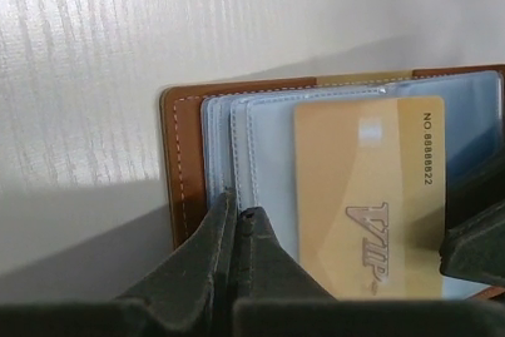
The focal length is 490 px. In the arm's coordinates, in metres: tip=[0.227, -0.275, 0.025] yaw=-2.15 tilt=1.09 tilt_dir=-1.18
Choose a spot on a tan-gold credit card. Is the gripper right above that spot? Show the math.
Tan-gold credit card: at (369, 155)
Spot straight below the gripper: (217, 213)
Error right in the image ≈ 0.038 m
Error up in the image ≈ 0.017 m
Image right, in the arm's axes = (cos(yaw), sin(yaw)) = (cos(-2.15), sin(-2.15)) = (-0.547, -0.837)
Image up, in the arm's axes = (-sin(yaw), cos(yaw)) = (0.837, -0.547)
Move = error right × image right + error up × image up = 0.038 × (-0.547, -0.837) + 0.017 × (0.837, -0.547) = (-0.007, -0.041) m
Goal = tip + move = (0.227, -0.275) + (-0.007, -0.041) = (0.220, -0.316) m
Length of the move = √((-0.007)² + (-0.041)²) = 0.042 m
Lined up (within 0.02 m)? 0.042 ≥ 0.02, so no
